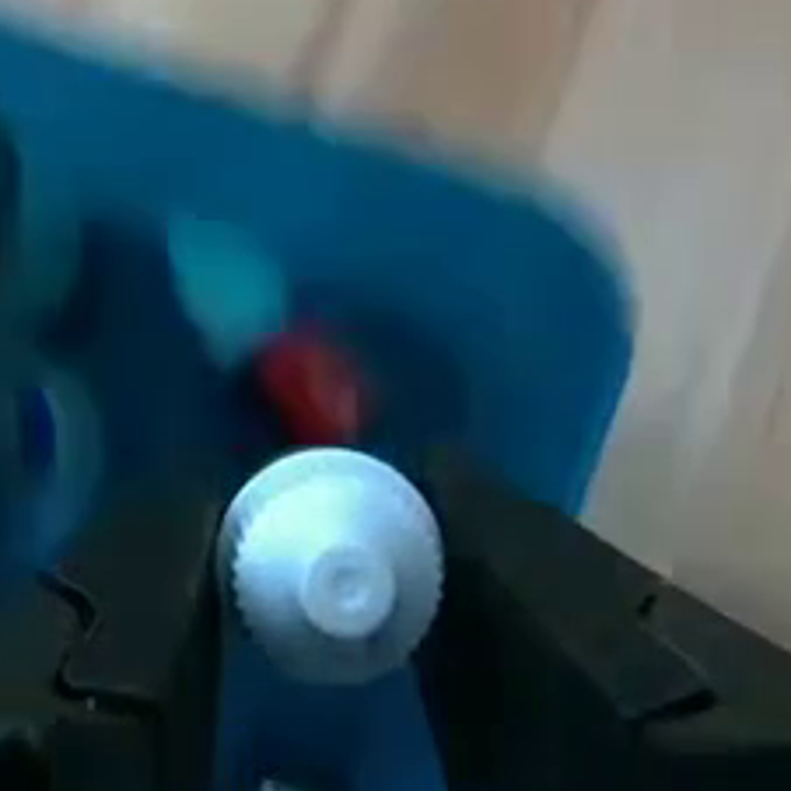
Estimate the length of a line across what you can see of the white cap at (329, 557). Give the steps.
Actual size: about 1.6 cm
Edges: (329, 449), (329, 680)
Size in pixels = 680 - 449 = 231 px
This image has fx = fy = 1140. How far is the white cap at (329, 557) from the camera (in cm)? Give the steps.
Distance = focal length * actual size / size in pixels = 1140 * 1.6 / 231 = 7.9 cm
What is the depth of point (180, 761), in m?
0.069
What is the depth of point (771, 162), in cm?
20.4
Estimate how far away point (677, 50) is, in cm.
21.0
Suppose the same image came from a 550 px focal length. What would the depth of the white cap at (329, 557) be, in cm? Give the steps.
Distance = focal length * actual size / size in pixels = 550 * 1.6 / 231 = 3.8 cm
